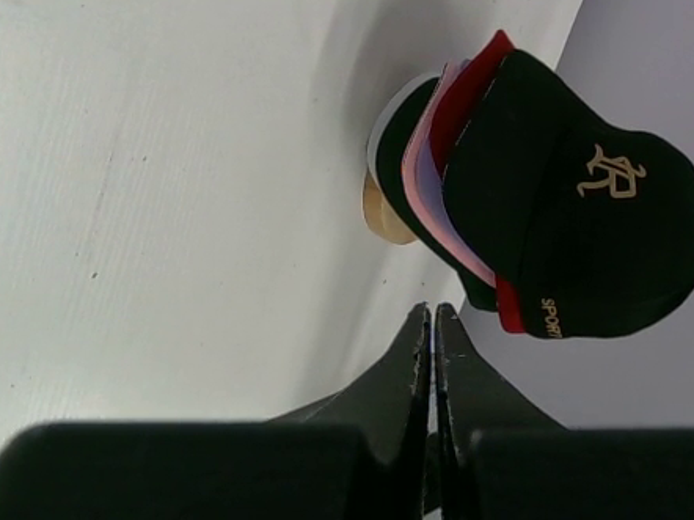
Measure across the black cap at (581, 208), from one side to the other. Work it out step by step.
Physical size ≈ 15.7 cm
Edges: (520, 306), (629, 132)
Size in the image = √((629 - 520)² + (306 - 132)²) = 205 px
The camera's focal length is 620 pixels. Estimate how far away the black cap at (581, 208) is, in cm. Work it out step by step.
Distance from the camera = focal length · physical size / size in the image = 620 · 15.7 / 205 = 47.5 cm
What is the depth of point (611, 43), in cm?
87.9
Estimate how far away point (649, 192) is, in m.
0.438
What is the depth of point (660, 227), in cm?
44.1
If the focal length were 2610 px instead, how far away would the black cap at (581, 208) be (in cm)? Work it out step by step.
Distance from the camera = focal length · physical size / size in the image = 2610 · 15.7 / 205 = 199.9 cm
